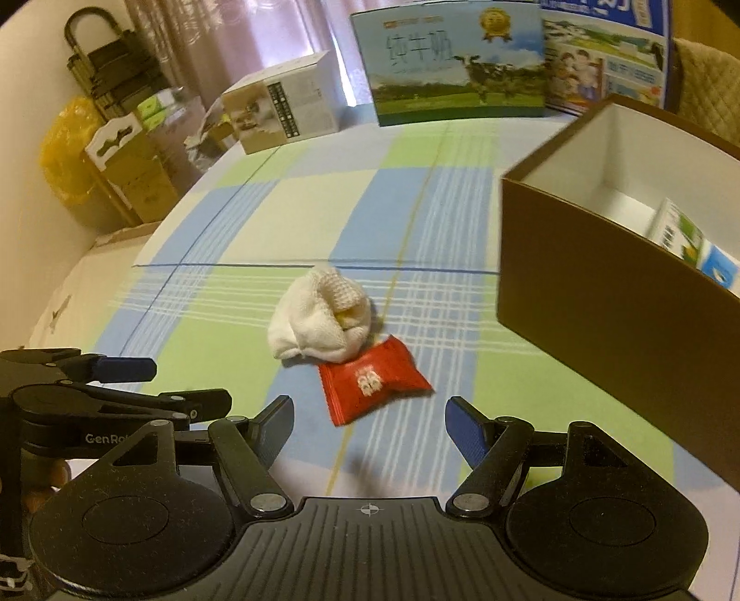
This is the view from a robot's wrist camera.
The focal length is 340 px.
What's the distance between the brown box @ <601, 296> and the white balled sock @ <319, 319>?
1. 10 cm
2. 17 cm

2

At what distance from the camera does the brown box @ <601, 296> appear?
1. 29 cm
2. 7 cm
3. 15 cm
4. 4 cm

3

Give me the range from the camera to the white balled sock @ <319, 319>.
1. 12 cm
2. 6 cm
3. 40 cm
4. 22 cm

4

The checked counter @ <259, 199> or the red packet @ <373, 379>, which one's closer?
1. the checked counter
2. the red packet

2

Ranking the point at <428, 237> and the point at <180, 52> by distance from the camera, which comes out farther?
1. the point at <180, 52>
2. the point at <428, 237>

1

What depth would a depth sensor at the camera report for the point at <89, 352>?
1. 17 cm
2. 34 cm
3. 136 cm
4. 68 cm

2

